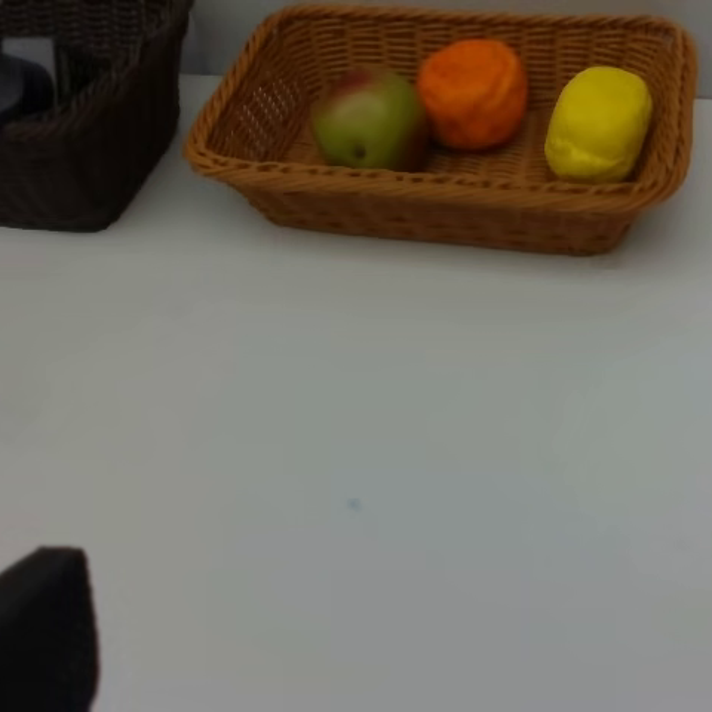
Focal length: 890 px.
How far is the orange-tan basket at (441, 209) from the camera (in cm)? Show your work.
True span ≈ 29.8 cm
Opposite edges: (196, 119), (692, 139)
Span in the image = √((692 − 196)² + (139 − 119)²) = 496 px
Depth = focal length × true span / span in the image = 890 × 29.8 / 496 = 53.5 cm
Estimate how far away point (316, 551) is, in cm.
42.8
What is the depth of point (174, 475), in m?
0.466
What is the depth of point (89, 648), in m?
0.118
